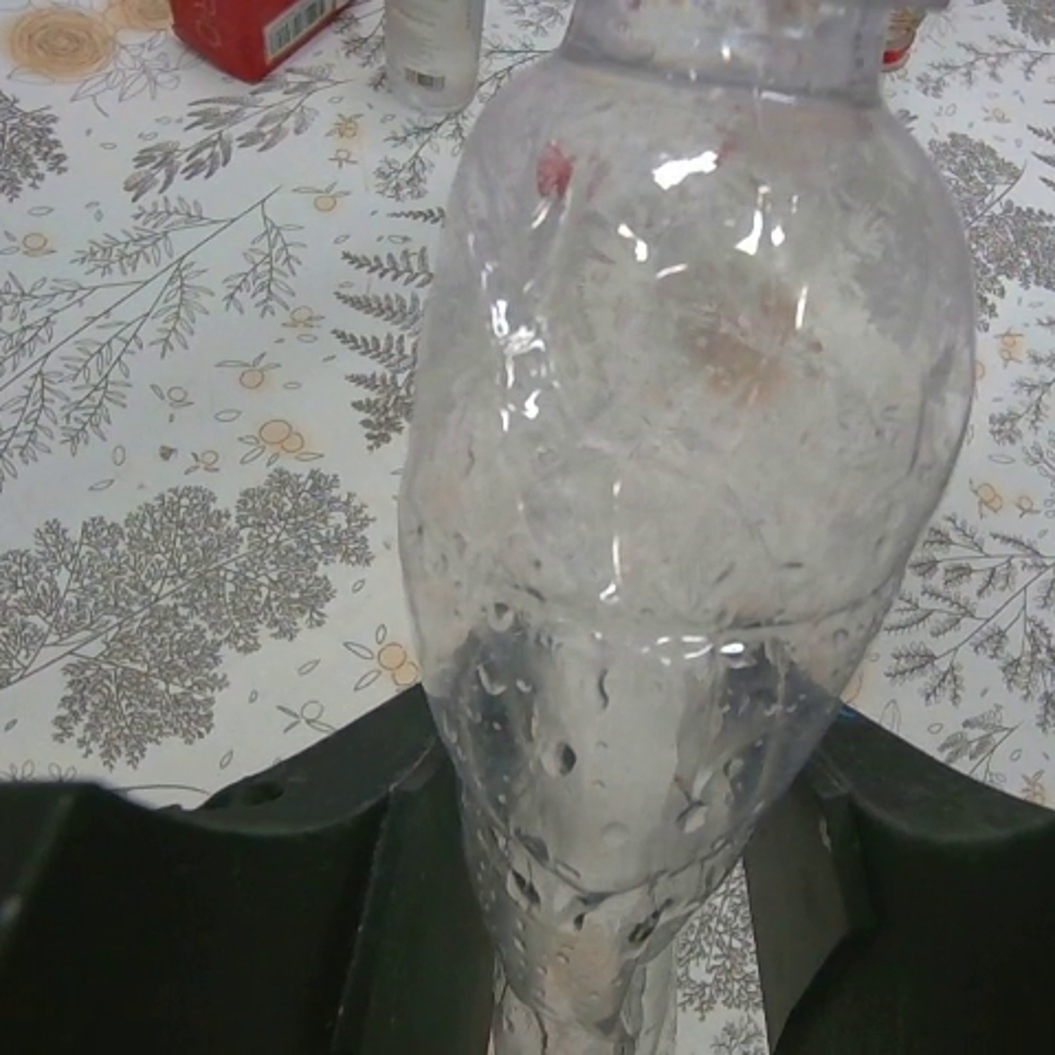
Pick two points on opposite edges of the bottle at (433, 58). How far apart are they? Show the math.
Actual size ≈ 3.8 cm
Endpoints: (387, 58), (478, 58)
Size in pixels = 478 - 387 = 91 px
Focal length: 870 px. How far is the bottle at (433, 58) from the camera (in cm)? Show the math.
Distance from the camera = focal length × actual size / size in pixels = 870 × 3.8 / 91 = 36.3 cm
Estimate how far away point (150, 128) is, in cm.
35.0
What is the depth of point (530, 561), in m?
0.06
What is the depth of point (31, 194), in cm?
32.8
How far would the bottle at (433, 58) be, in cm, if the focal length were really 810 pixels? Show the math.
Distance from the camera = focal length × actual size / size in pixels = 810 × 3.8 / 91 = 33.8 cm
